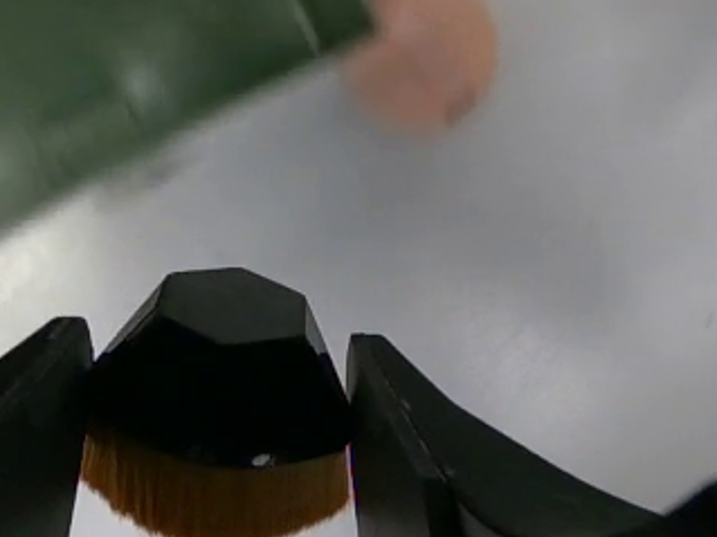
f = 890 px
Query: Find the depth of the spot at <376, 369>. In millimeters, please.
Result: roughly 122 mm
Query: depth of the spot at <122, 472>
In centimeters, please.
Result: roughly 13.5 cm
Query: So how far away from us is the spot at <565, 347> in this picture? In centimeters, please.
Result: roughly 35.2 cm
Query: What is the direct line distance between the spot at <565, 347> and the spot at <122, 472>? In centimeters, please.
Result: roughly 24.5 cm
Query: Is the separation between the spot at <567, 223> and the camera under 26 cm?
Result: no
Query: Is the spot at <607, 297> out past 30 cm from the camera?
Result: yes
